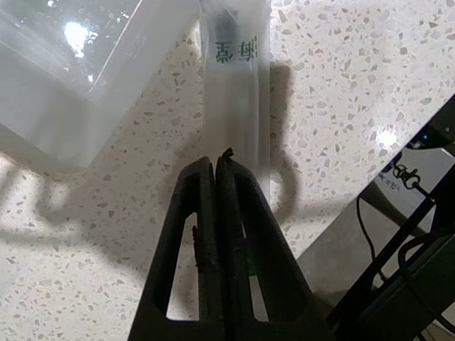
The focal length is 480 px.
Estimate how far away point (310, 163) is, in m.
0.256
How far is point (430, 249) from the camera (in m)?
0.311
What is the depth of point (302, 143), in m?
0.251
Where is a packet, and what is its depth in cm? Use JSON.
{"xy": [234, 82], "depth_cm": 21.6}
